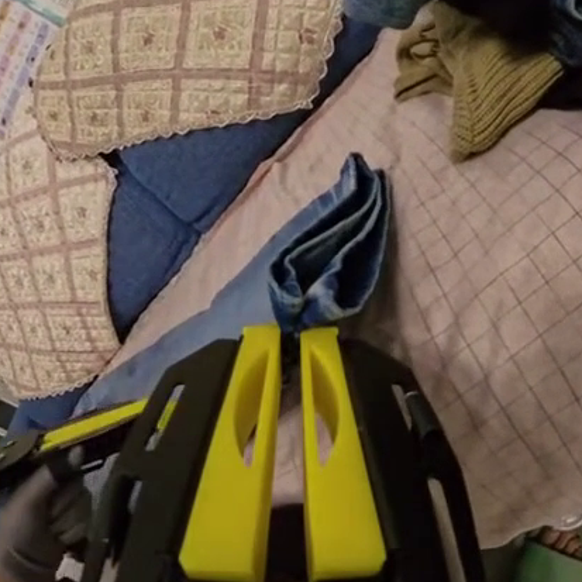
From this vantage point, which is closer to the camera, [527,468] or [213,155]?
[527,468]

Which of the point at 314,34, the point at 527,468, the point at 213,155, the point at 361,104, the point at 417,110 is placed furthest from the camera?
the point at 213,155

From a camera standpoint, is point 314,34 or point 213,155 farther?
point 213,155

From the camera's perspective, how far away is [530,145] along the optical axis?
0.207 m

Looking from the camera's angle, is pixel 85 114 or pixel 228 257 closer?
pixel 228 257

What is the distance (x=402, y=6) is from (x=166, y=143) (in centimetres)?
56.9

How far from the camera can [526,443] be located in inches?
6.66

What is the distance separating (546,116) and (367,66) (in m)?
0.392

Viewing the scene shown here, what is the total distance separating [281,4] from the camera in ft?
1.750

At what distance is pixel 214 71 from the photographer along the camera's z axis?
0.607 m

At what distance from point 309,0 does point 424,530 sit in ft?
2.205

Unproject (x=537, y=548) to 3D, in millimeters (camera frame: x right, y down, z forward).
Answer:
(358, 366, 425)

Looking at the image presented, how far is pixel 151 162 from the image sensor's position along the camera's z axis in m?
0.739

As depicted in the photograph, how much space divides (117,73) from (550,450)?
0.849 m

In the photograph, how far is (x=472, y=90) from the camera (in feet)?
0.736

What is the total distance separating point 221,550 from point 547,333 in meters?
0.173

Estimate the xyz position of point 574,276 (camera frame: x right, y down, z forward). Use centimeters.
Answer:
(13.5, -1.0, 16.0)

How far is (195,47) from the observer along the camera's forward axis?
1.975ft

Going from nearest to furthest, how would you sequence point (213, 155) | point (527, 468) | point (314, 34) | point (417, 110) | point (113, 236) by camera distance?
point (527, 468) < point (417, 110) < point (314, 34) < point (213, 155) < point (113, 236)

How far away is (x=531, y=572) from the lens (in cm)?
40.8

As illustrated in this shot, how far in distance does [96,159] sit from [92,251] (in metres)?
0.204

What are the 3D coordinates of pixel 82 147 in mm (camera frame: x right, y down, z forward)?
(-455, -321, 778)

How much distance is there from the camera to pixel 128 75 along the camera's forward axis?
661 millimetres
